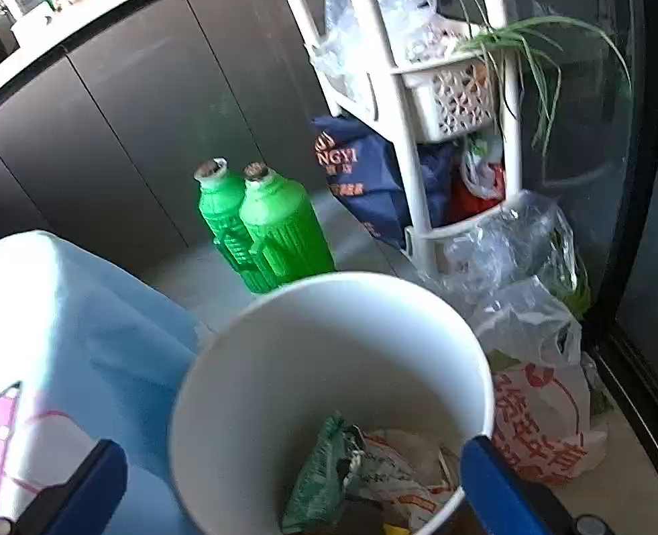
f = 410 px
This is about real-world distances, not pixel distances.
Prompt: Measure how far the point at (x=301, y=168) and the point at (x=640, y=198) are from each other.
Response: ~85.2 centimeters.

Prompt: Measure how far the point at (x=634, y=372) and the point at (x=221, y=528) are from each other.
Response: ~70.2 centimeters.

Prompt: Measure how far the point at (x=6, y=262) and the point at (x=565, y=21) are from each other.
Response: ~63.1 centimeters.

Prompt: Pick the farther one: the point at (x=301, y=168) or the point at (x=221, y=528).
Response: The point at (x=301, y=168).

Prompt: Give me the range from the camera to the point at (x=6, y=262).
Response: ~29.1 centimeters.

